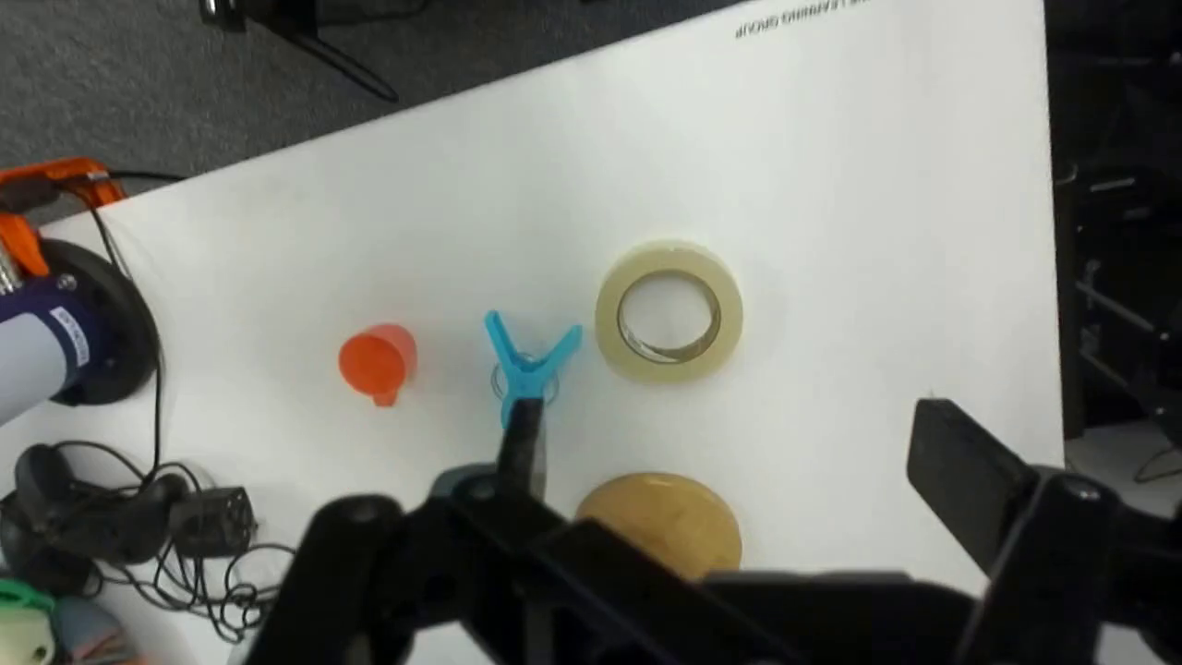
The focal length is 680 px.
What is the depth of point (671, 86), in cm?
48.3
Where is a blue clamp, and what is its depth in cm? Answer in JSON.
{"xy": [527, 374], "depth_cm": 56.7}
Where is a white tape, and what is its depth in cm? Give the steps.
Position in the image: (609, 319)
Edges: (595, 312), (743, 312)
Apparent size = 743 − 595 = 148 px
True size ≈ 11.7 cm
Distance from the camera = focal length × true size ÷ apparent size = 680 × 11.7 ÷ 148 = 53.8 cm
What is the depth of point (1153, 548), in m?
0.110
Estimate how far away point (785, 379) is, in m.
0.570
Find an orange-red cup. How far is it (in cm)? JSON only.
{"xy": [376, 361], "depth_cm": 55.5}
